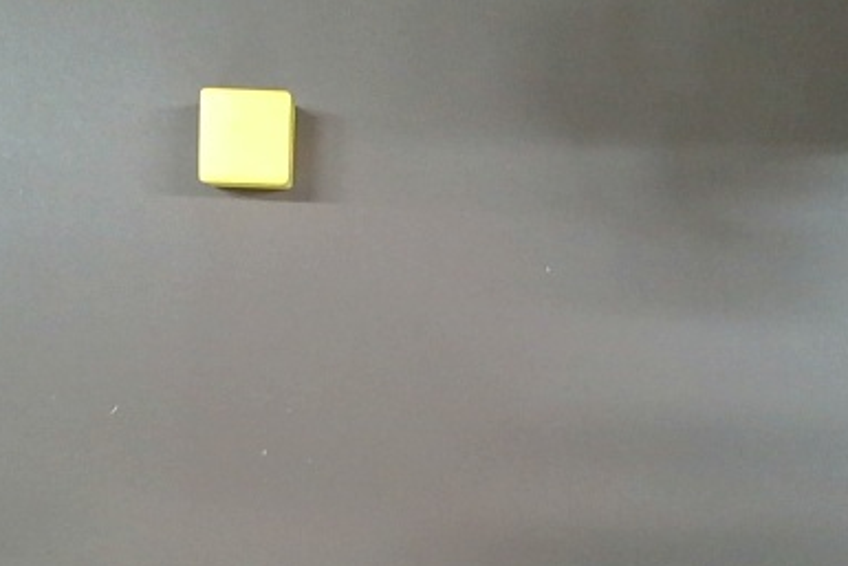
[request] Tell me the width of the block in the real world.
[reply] I'd put it at 5.1 centimetres.
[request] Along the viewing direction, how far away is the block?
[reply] 46.1 centimetres or so.
